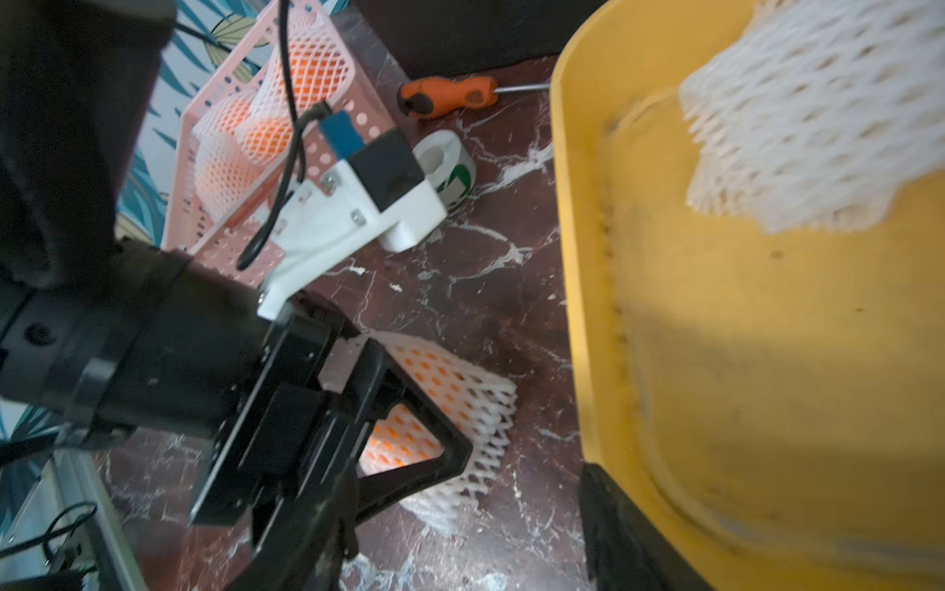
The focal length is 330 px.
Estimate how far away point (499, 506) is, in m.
0.18
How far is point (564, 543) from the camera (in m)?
0.16
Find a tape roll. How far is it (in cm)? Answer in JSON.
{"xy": [448, 165], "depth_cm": 24.7}
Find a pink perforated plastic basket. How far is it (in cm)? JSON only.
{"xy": [214, 243], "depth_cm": 29.2}
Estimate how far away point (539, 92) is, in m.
0.27
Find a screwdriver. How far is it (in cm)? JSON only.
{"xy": [428, 97], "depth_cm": 29.4}
